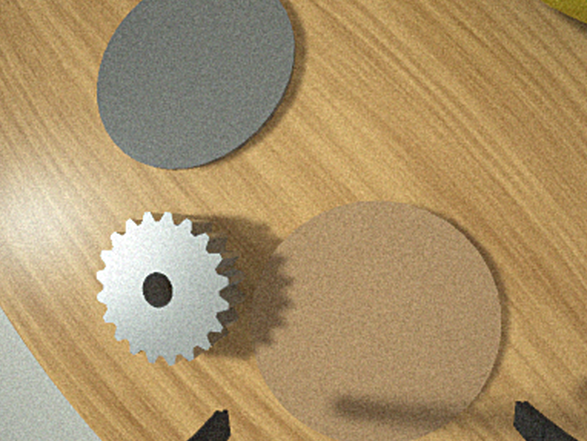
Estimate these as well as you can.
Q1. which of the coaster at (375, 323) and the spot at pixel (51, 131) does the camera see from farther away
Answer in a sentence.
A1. For the coaster at (375, 323) versus the spot at pixel (51, 131), the deeper object is the spot at pixel (51, 131).

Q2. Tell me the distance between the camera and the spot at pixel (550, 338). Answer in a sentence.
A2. From the viewpoint of this photo, the spot at pixel (550, 338) is 143 millimetres away.

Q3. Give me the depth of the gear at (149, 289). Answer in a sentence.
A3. In this image, the depth of the gear at (149, 289) is roughly 156 millimetres.

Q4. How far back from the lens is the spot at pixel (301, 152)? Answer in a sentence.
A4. The spot at pixel (301, 152) has a depth from the camera of 163 millimetres.

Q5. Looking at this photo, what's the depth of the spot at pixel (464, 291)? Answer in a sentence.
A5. Along the camera's viewing axis, the spot at pixel (464, 291) is 146 millimetres out.

